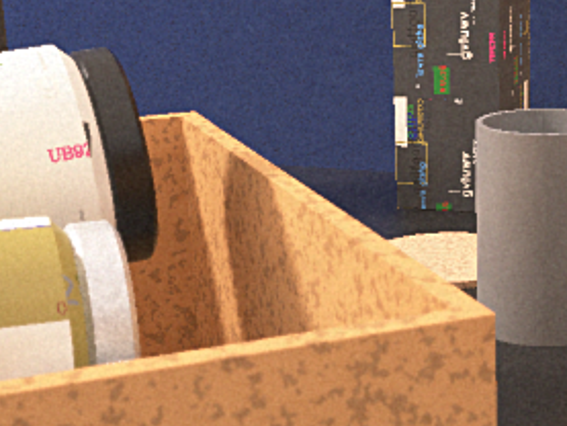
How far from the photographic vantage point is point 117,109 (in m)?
0.451

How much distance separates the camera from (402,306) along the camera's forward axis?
0.342m

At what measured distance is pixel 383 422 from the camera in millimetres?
302

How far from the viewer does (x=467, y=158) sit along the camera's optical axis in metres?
0.853

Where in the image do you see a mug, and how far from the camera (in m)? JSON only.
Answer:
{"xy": [545, 224], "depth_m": 0.600}

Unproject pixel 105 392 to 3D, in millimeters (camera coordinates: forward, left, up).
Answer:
(280, 37, -38)

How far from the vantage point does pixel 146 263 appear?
1.917 feet

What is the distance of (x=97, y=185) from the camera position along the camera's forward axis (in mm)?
444

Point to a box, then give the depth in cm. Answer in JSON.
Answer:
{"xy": [455, 64], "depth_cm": 84.0}

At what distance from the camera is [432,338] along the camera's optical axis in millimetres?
301

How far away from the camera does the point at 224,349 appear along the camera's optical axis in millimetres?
292
